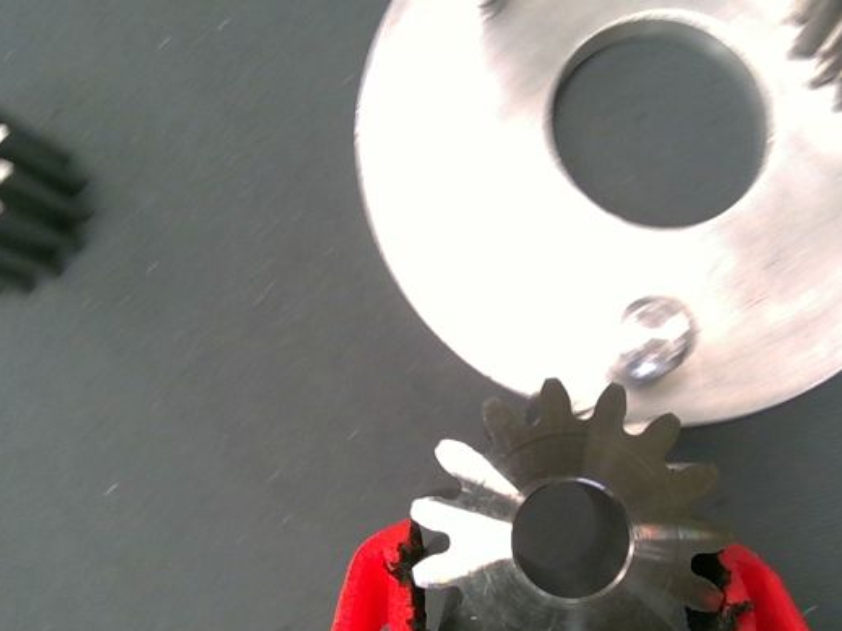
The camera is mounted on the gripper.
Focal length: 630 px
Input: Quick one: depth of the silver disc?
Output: 0.139 m
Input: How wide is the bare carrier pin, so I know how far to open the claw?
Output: 0.016 m
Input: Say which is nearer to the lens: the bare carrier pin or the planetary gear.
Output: the planetary gear
